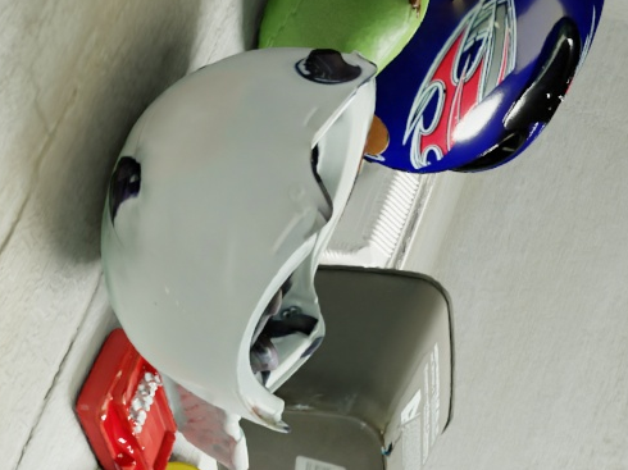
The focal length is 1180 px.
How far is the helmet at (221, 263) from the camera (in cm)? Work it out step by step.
Edges: (303, 48), (223, 411)
Physical span ≈ 23.8 cm
Apparent span = √((303 − 223)² + (411 − 48)²) = 372 px
Depth = focal length × physical span / apparent span = 1180 × 23.8 / 372 = 75.5 cm
